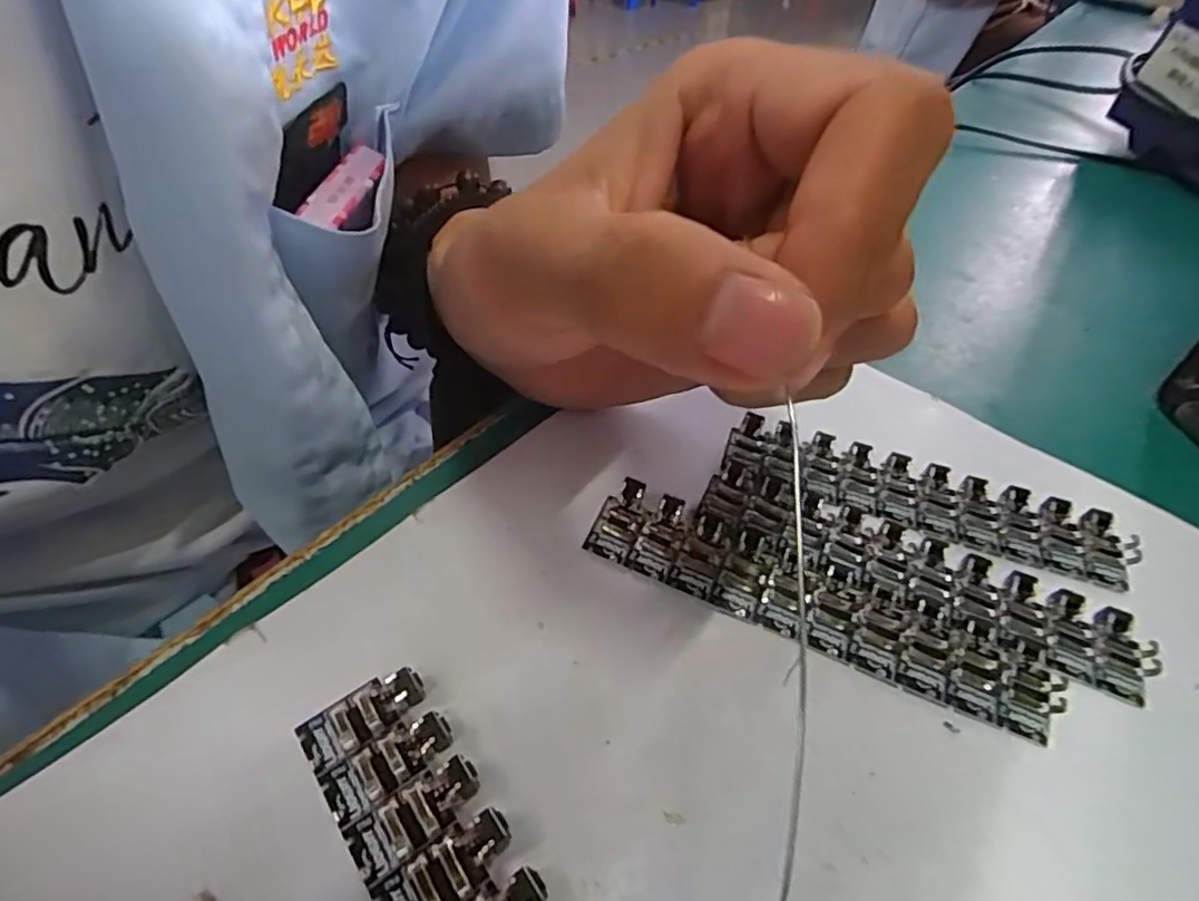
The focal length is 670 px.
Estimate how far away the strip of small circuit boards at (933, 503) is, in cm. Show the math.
Edges: (728, 443), (1141, 560)
Actual size: about 12.2 cm
Size in the image = sqrt((1141 - 728)^2 + (560 - 443)^2) = 429 px
Distance from the camera = focal length * actual size / size in the image = 670 * 12.2 / 429 = 19.1 cm
